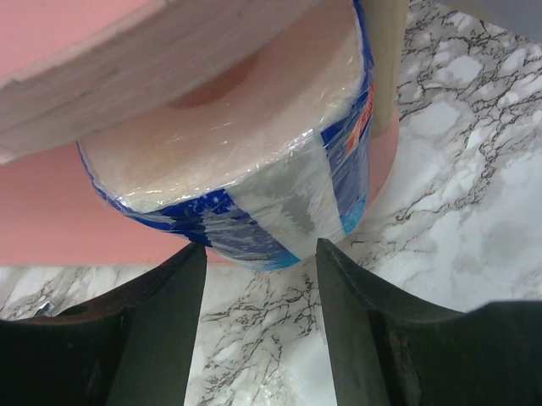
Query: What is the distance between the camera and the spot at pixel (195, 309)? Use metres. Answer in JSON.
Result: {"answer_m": 0.128}
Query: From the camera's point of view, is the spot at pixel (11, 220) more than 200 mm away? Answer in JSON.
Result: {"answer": true}
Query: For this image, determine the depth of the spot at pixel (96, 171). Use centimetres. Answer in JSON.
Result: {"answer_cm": 10.2}
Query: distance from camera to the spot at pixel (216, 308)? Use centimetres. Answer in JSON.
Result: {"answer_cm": 22.6}
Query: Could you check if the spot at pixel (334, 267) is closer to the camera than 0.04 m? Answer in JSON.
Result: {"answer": false}
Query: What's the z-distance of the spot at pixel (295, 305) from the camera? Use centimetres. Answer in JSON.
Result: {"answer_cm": 21.4}
